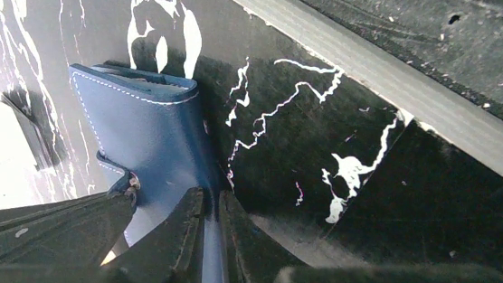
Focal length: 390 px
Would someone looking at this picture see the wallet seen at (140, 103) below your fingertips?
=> no
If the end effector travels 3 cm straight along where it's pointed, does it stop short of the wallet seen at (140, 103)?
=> no
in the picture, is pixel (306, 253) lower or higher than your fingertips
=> lower
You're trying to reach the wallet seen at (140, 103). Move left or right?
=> left
